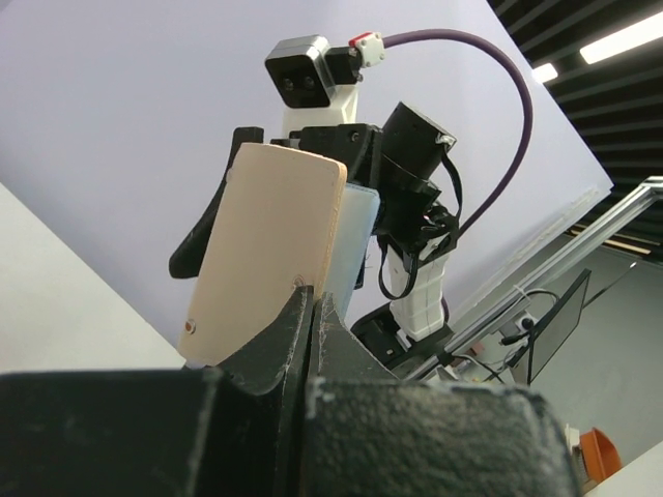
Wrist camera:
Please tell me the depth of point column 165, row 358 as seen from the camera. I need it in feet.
2.5 feet
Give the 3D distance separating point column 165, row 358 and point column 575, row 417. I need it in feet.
10.2 feet
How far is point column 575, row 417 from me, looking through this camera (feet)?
9.4 feet
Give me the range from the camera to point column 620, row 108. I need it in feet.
9.1 feet
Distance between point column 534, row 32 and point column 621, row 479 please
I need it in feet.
9.3 feet
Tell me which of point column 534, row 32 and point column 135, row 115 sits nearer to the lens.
Point column 135, row 115
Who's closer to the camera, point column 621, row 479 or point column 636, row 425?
Point column 621, row 479
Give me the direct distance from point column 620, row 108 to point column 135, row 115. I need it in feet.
10.4 feet
